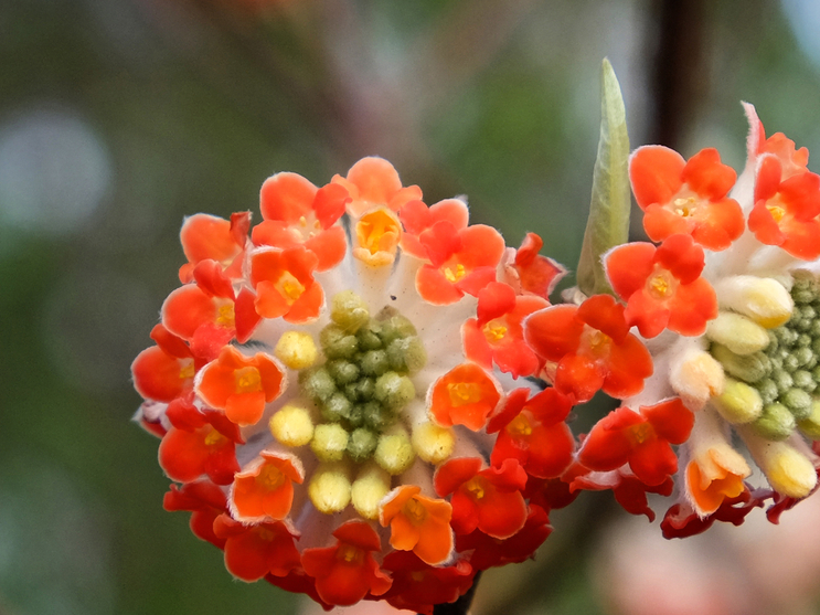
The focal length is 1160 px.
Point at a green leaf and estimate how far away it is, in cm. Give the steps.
Location: (606, 189)
Edge pixels: (597, 293), (610, 63)
Size in the image = sqrt((610 - 597)^2 + (293 - 63)^2) = 230 px
True size ≈ 2.5 cm
Distance = focal length * true size / size in the image = 1160 * 2.5 / 230 = 12.6 cm
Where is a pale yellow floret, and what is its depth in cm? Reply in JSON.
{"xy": [756, 299], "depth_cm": 12.5}
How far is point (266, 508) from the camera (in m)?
0.122
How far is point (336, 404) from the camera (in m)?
0.126
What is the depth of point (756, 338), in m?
0.124
